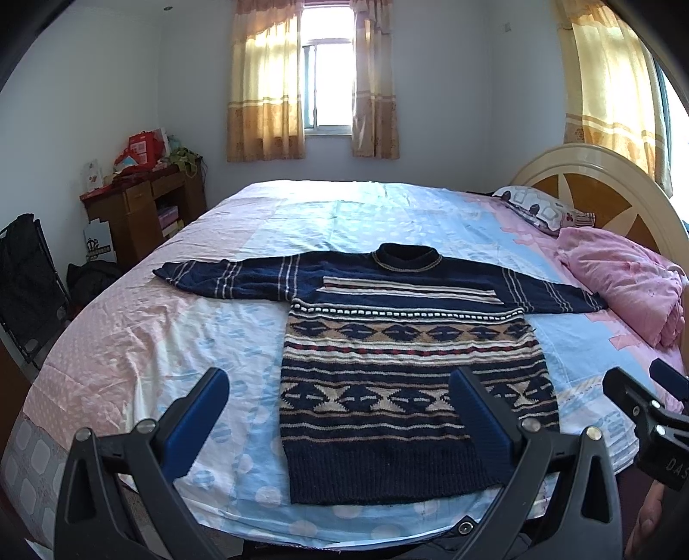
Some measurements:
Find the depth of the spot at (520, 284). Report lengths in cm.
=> approximately 57.1 centimetres
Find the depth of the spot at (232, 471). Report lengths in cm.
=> approximately 25.4 centimetres
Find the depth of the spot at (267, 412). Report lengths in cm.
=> approximately 33.0 centimetres
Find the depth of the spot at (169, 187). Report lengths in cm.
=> approximately 175.6 centimetres
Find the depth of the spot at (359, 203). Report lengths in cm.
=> approximately 106.9 centimetres
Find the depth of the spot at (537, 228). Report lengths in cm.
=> approximately 97.7 centimetres
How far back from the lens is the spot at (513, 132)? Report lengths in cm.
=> approximately 150.3 centimetres
